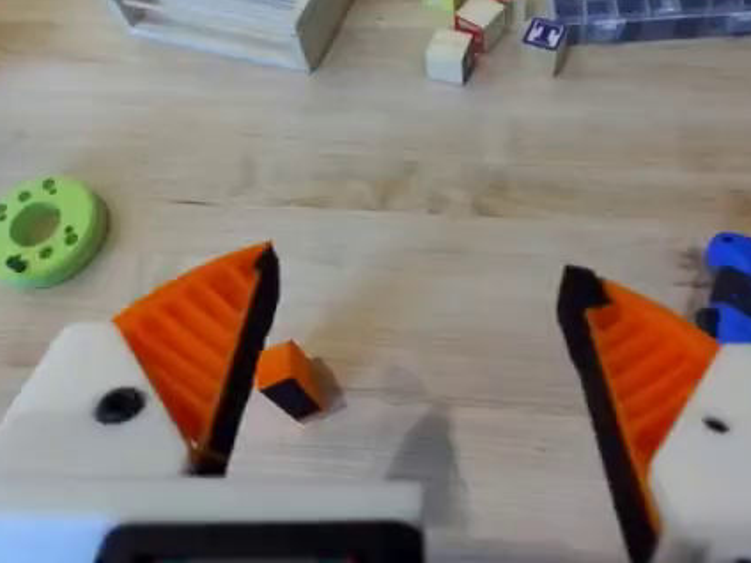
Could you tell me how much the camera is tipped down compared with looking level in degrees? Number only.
66
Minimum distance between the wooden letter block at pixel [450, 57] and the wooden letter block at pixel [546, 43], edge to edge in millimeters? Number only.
37
